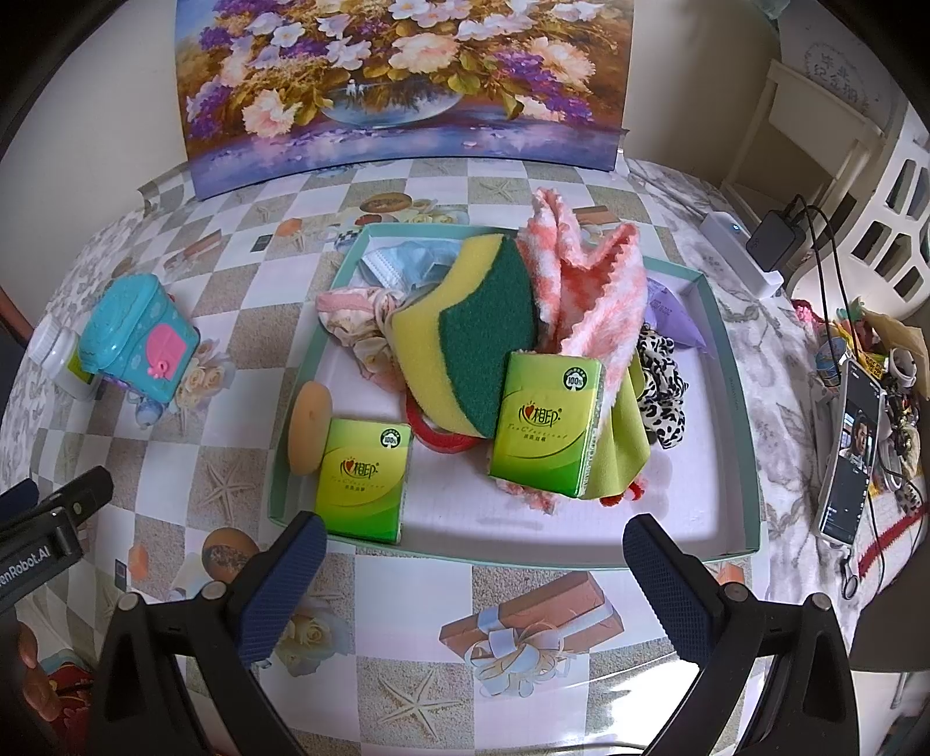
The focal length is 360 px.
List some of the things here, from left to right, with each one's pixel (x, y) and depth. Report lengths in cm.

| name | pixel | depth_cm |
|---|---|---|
| tan oval soap | [311, 416] | 16.6 |
| green tissue pack | [360, 489] | 17.6 |
| blue face mask | [410, 267] | 22.5 |
| yellow green sponge | [452, 345] | 14.0 |
| green tissue pack | [545, 439] | 16.0 |
| pink fuzzy cloth | [591, 303] | 19.1 |
| leopard print scrunchie | [661, 402] | 20.2 |
| white power strip | [727, 235] | 29.2 |

